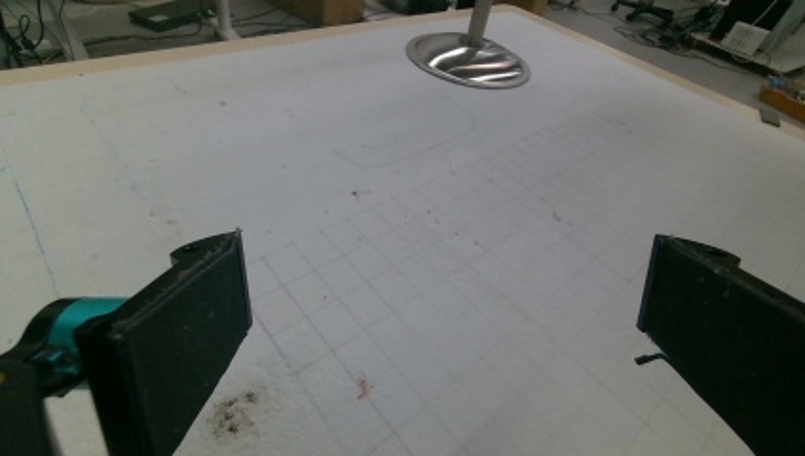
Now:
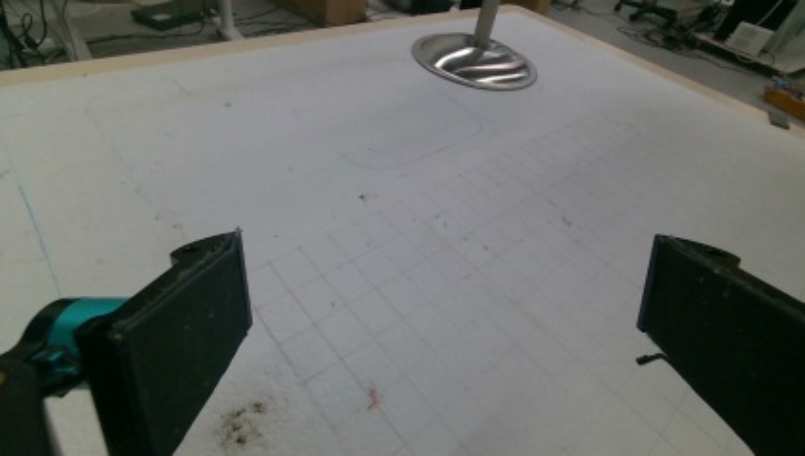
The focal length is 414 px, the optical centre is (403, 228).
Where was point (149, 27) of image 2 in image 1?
[146, 28]
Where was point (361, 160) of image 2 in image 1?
[354, 157]
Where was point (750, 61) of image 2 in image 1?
[747, 61]
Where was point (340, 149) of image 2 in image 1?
[334, 146]
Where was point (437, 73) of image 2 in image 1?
[430, 71]
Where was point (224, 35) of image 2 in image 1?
[222, 35]
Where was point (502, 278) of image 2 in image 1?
[492, 272]
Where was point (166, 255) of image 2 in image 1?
[164, 254]
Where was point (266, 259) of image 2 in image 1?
[260, 254]
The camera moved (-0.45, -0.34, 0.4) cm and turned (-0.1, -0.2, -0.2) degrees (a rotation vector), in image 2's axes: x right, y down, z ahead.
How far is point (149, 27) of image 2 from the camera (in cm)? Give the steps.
Same point in image 1: (146, 28)
Lens distortion: small
Corrected for the turn = (146, 28) rotated by (0.1, 0.2, 0.2) degrees = (148, 27)
Disparity in x = 148 − 149 = -1 px, too small to triangulate
Depth ≈ 191.8 cm
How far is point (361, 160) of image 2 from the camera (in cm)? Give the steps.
Same point in image 1: (354, 157)
Lens distortion: small
Corrected for the turn = (354, 157) rotated by (0.1, 0.2, 0.2) degrees = (356, 156)
Disparity in x = 356 − 361 = -5 px, too small to triangulate
Depth ≈ 31.5 cm
